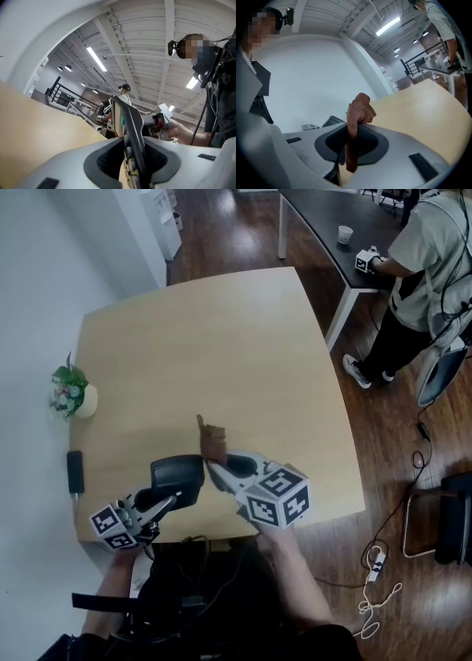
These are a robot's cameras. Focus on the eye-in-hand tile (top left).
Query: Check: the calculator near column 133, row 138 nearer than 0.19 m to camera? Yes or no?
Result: Yes.
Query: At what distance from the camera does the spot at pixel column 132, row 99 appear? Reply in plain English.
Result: The distance from the camera to the spot at pixel column 132, row 99 is 4.74 m.
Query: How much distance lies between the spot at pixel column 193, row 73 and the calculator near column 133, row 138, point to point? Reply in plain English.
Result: The vector from the spot at pixel column 193, row 73 to the calculator near column 133, row 138 has a length of 2.60 m.
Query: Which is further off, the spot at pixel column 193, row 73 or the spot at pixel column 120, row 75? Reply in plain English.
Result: Measured from the camera, the farther of the spot at pixel column 193, row 73 and the spot at pixel column 120, row 75 is the spot at pixel column 120, row 75.
